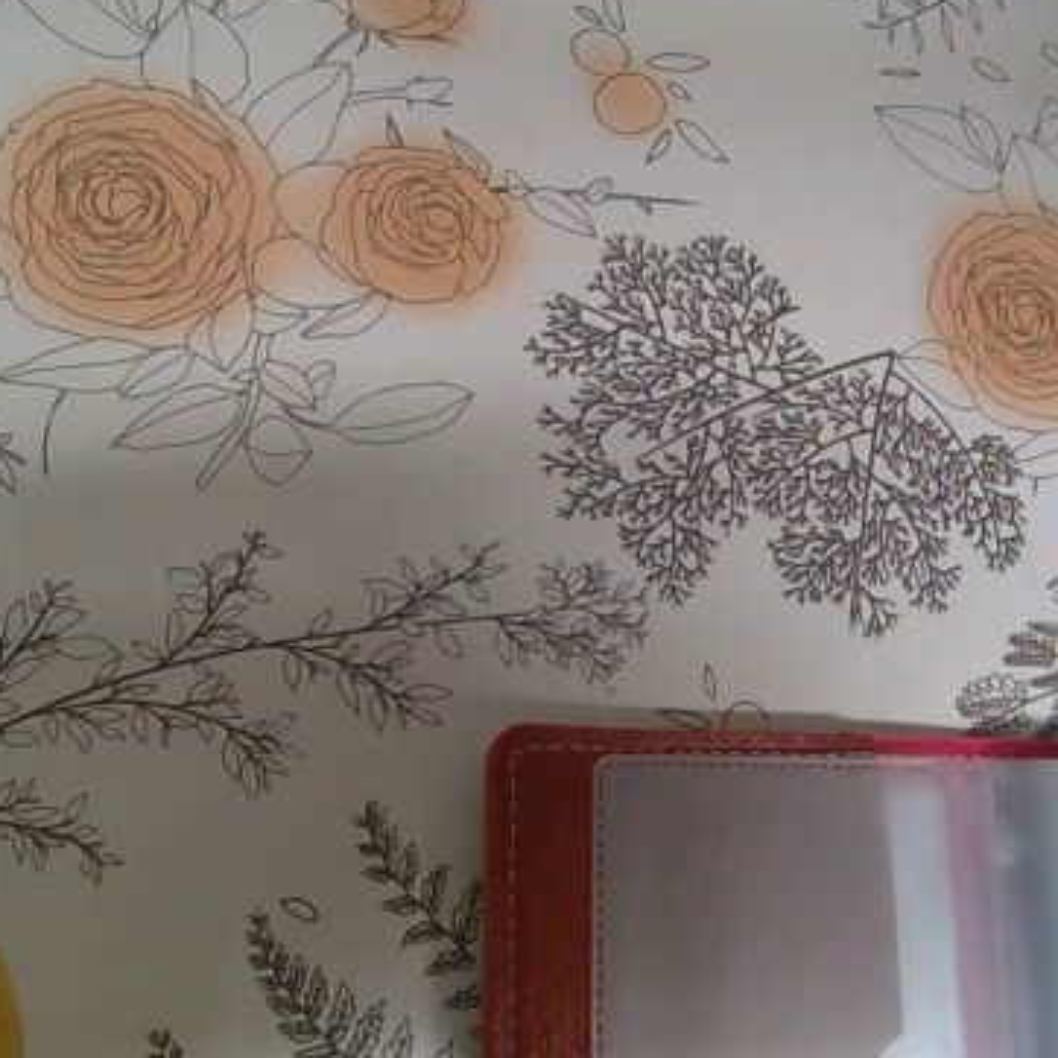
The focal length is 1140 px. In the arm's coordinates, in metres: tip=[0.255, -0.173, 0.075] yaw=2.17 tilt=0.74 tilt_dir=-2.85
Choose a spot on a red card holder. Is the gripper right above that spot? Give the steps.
Red card holder: at (542, 770)
Spot straight below the gripper: (452, 938)
Error right in the image ≈ 0.010 m
Error up in the image ≈ 0.021 m
Image right, in the arm's axes = (cos(yaw), sin(yaw)) = (cos(2.17), sin(2.17)) = (-0.564, 0.826)
Image up, in the arm's axes = (-sin(yaw), cos(yaw)) = (-0.826, -0.564)
Move = error right × image right + error up × image up = 0.010 × (-0.564, 0.826) + 0.021 × (-0.826, -0.564) = (-0.023, -0.004) m
Goal = tip + move = (0.255, -0.173) + (-0.023, -0.004) = (0.232, -0.177) m
Length of the move = √((-0.023)² + (-0.004)²) = 0.023 m
Lined up (within 0.02 m)? 0.023 ≥ 0.02, so no
